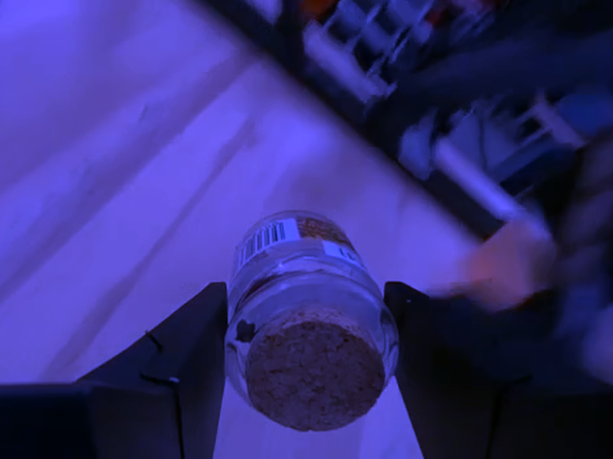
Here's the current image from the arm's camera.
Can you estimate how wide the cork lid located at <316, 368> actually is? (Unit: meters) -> 0.027
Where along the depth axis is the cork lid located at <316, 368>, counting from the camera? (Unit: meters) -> 0.084
